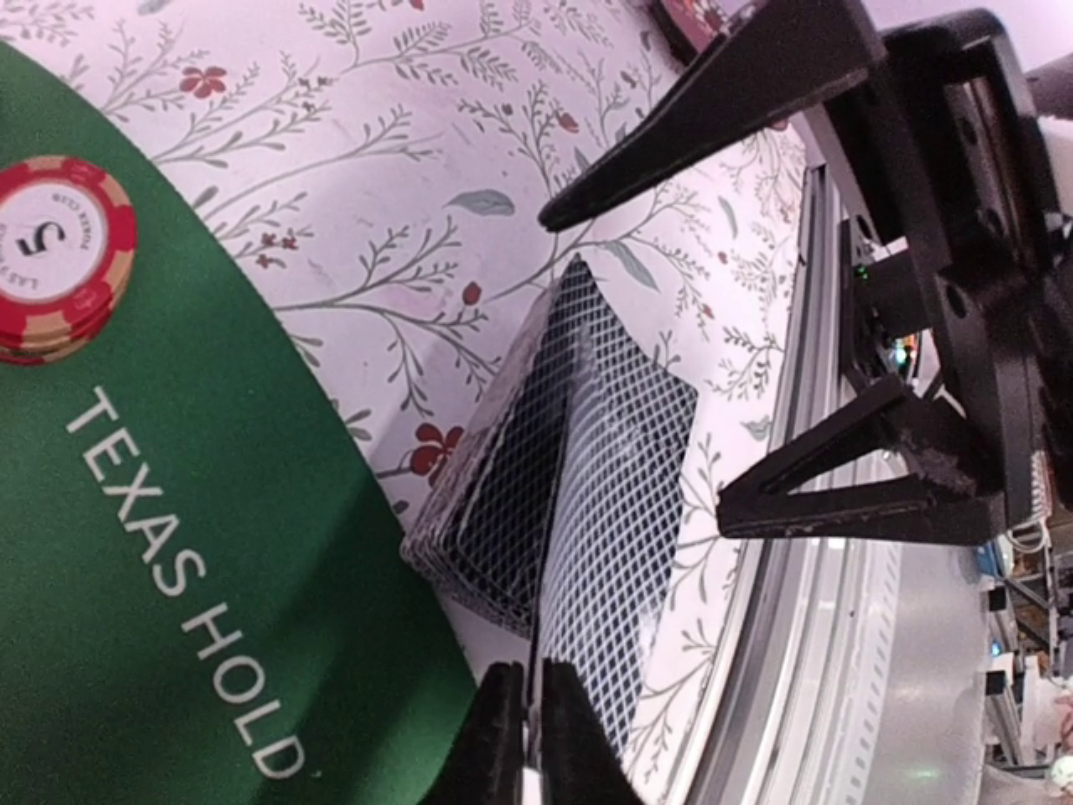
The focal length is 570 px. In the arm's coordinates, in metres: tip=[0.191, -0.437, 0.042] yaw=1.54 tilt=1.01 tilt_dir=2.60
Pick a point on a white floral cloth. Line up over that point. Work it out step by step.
White floral cloth: pixel (371, 150)
Spot straight below the gripper: (441, 668)
Error right in the image ~ -0.032 m
Error up in the image ~ 0.136 m
Image right, in the arm's axes = (cos(yaw), sin(yaw)) = (cos(1.54), sin(1.54)) = (0.031, 1.000)
Image up, in the arm's axes = (-sin(yaw), cos(yaw)) = (-1.000, 0.031)
Move = error right * image right + error up * image up = -0.032 * (0.031, 1.000) + 0.136 * (-1.000, 0.031) = (-0.137, -0.028) m
Goal = tip + move = (0.191, -0.437) + (-0.137, -0.028) = (0.054, -0.465) m
Distance to move = sqrt((-0.137)**2 + (-0.028)**2) = 0.140 m
Lined up before moving (within 0.02 m)? 0.140 >= 0.02, so no
